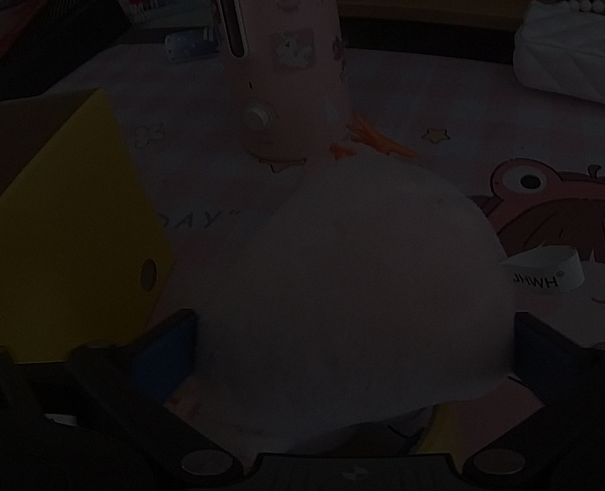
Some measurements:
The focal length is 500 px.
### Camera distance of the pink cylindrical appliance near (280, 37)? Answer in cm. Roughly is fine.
The pink cylindrical appliance near (280, 37) sits about 28 centimeters away.

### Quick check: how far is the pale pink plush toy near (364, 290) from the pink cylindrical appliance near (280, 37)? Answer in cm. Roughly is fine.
It's about 22 centimeters.

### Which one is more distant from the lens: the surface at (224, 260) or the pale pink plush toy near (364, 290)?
It would be the surface at (224, 260).

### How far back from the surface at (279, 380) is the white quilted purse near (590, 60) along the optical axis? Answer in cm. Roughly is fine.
Around 19 centimeters, I think.

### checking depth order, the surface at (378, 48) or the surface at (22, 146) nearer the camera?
the surface at (22, 146)

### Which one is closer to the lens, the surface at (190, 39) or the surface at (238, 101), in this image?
the surface at (238, 101)

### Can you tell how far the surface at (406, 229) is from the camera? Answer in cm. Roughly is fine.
Approximately 11 centimeters.

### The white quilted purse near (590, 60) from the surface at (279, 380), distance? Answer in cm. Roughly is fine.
Best guess: 33 centimeters.

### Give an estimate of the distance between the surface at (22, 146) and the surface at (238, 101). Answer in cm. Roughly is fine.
roughly 15 centimeters

